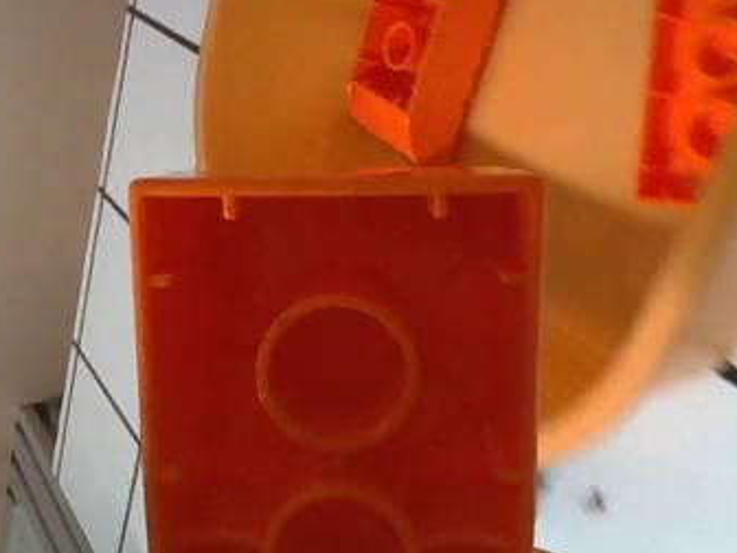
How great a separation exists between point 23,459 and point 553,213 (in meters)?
0.483

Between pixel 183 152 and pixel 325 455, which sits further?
pixel 183 152

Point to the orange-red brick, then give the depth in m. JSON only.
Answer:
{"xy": [336, 470], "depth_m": 0.069}

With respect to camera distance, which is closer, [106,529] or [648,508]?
[648,508]

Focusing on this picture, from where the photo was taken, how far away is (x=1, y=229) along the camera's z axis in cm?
51.4

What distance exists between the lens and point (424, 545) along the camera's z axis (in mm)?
70

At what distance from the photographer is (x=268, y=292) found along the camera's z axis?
0.220 feet

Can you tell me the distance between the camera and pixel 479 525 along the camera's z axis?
69 mm

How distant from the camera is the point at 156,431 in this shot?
2.74 inches

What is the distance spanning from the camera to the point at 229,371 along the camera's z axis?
68 mm

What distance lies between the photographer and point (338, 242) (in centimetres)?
6.6

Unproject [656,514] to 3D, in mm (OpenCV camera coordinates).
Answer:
(68, 57, 209)

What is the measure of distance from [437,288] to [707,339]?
0.346ft

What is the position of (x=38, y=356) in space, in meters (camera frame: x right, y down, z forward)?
(-0.222, 0.054, 0.569)

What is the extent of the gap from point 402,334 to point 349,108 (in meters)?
0.204

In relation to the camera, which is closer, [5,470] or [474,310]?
[474,310]

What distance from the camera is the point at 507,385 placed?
6.7 centimetres

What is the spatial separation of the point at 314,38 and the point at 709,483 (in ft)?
0.522
